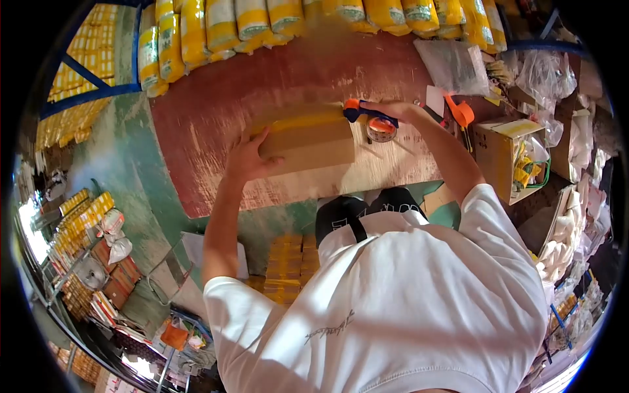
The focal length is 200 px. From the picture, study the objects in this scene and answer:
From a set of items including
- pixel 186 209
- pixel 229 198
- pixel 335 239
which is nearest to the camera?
pixel 229 198

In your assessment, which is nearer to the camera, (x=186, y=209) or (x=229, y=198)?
(x=229, y=198)

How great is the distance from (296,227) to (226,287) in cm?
134.8

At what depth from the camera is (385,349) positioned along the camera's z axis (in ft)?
0.553

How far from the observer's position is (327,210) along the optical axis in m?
0.725

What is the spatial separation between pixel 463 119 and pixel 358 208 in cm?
50.1

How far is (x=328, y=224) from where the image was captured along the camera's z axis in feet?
2.136

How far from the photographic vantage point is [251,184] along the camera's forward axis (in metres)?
0.738

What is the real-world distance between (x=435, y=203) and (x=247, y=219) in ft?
5.344

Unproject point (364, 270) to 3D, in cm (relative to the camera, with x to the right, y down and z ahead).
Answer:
(7.5, 11.5, 31.9)

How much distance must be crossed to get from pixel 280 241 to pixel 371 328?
5.182 feet

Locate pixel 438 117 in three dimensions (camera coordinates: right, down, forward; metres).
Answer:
(0.420, -0.299, 0.574)

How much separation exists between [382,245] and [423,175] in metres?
0.462

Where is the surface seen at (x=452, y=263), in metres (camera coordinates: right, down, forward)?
(0.198, 0.090, 0.239)

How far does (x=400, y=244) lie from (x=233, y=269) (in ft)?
1.105

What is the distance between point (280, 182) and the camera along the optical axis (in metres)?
0.714

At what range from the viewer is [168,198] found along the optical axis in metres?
1.645

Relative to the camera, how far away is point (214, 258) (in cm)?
36.0

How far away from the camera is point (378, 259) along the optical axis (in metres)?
0.325

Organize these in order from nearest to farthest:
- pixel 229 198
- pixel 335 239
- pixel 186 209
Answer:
pixel 229 198 < pixel 335 239 < pixel 186 209

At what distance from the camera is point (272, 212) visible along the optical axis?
5.497 ft

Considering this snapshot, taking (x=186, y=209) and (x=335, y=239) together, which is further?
(x=186, y=209)
